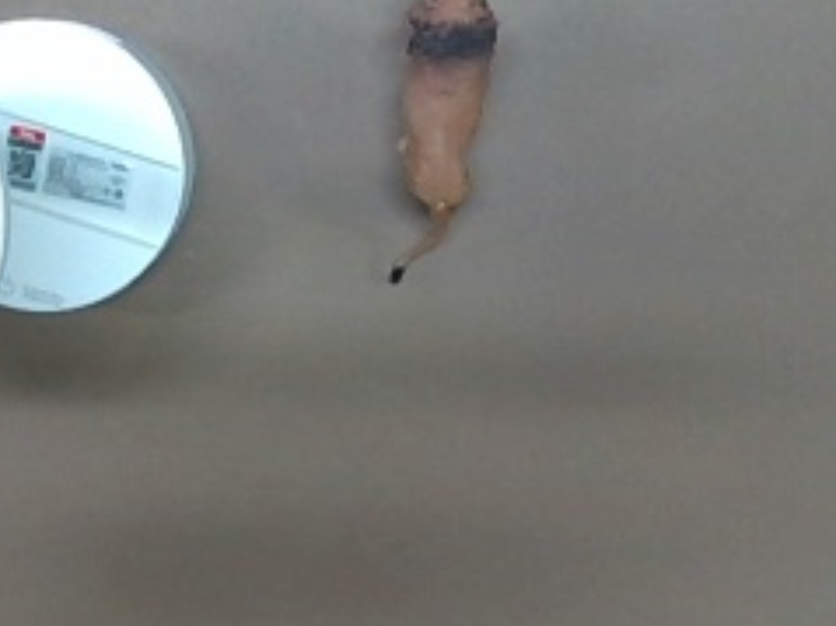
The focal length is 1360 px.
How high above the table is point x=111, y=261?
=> 2.8 centimeters
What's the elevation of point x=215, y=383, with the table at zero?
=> 0.0 centimeters
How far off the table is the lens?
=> 57.1 centimeters
